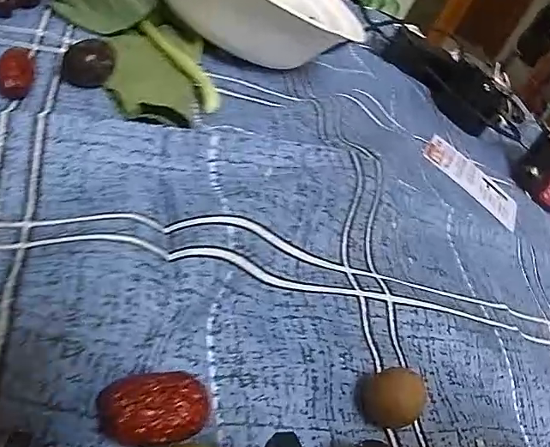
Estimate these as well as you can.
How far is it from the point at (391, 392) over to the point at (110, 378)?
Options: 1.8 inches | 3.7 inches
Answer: 3.7 inches
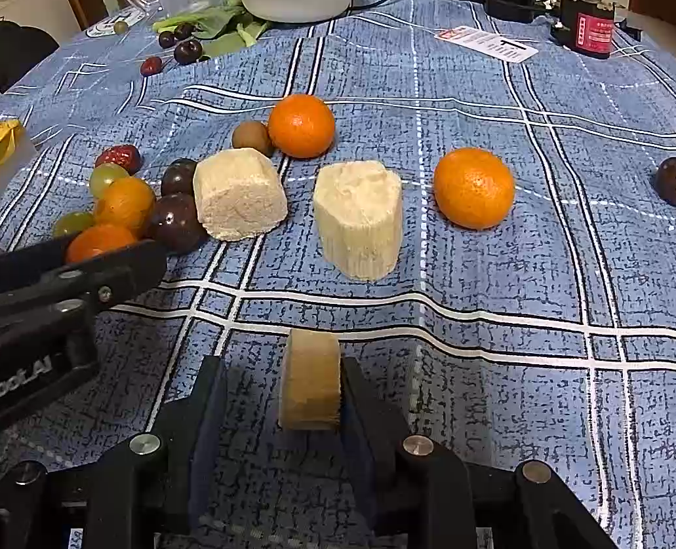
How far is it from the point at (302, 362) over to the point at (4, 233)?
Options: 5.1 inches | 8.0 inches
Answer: 8.0 inches
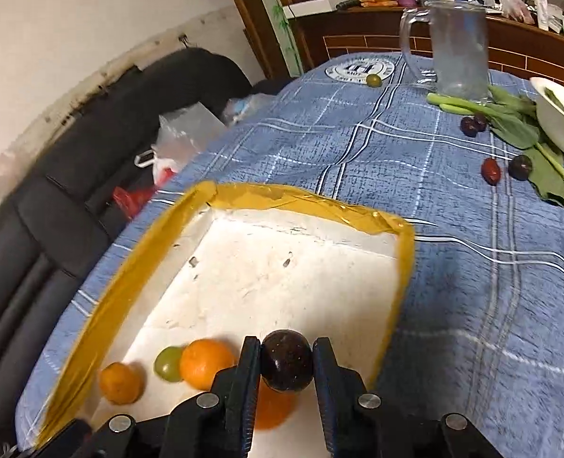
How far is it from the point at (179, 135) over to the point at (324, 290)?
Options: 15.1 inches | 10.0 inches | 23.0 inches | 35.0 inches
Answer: 23.0 inches
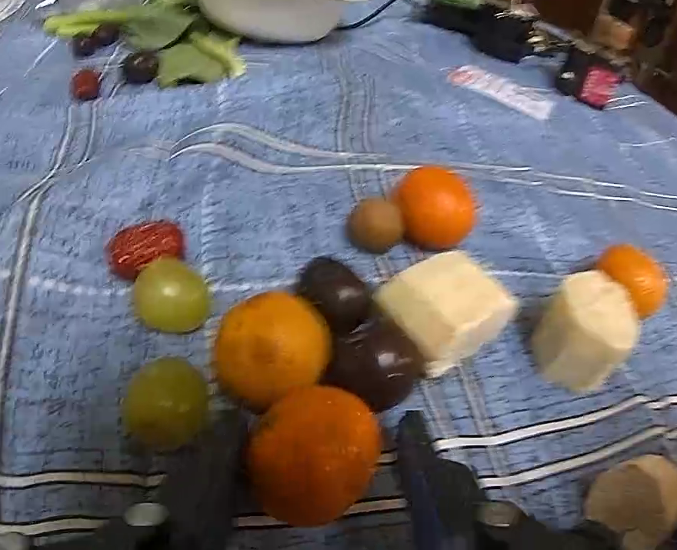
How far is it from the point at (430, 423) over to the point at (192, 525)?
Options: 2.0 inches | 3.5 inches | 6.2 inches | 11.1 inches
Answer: 3.5 inches
